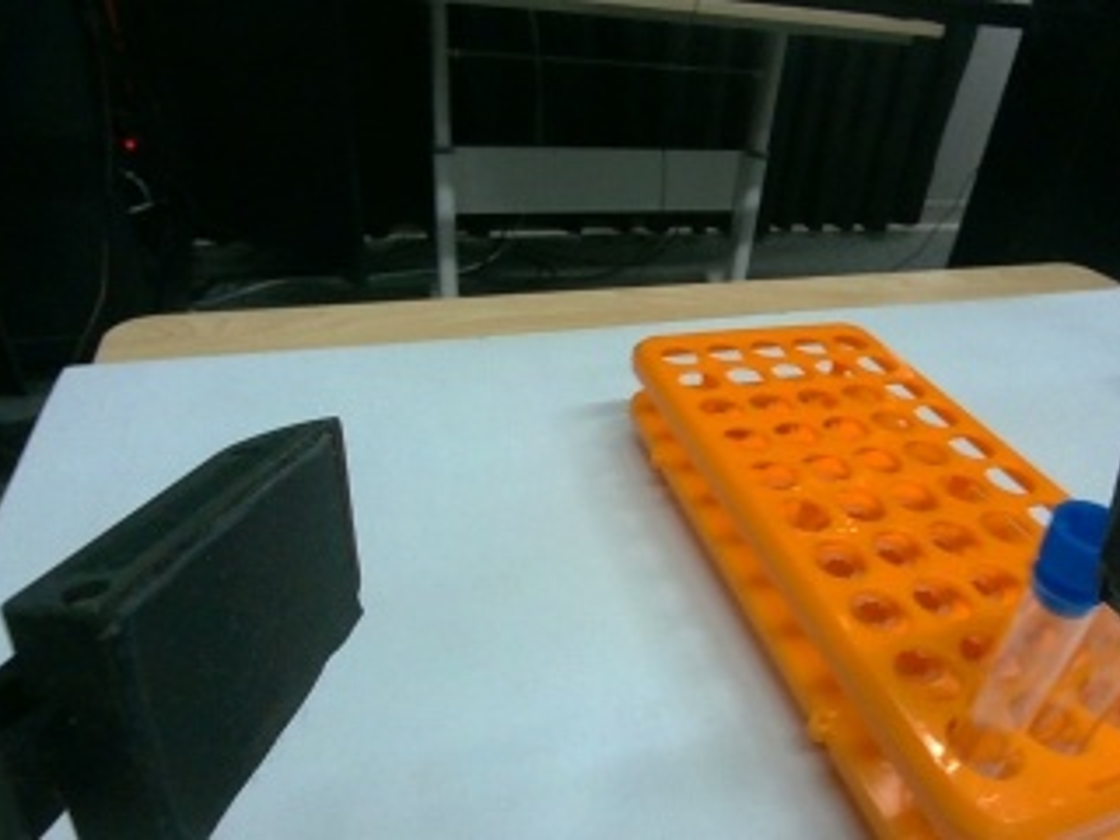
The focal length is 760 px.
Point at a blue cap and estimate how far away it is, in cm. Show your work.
Location: (1065, 575)
Edge pixels: (1062, 613), (1076, 502)
Size in pixels = √((1076 - 1062)² + (613 - 502)²) = 112 px
True size ≈ 2.2 cm
Depth = focal length · true size / size in pixels = 760 · 2.2 / 112 = 14.9 cm
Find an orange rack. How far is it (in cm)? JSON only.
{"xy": [869, 512], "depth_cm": 27.0}
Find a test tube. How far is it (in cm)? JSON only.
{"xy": [1048, 624], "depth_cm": 15.7}
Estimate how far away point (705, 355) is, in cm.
34.5
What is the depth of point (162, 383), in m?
0.362
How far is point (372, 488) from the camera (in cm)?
31.5
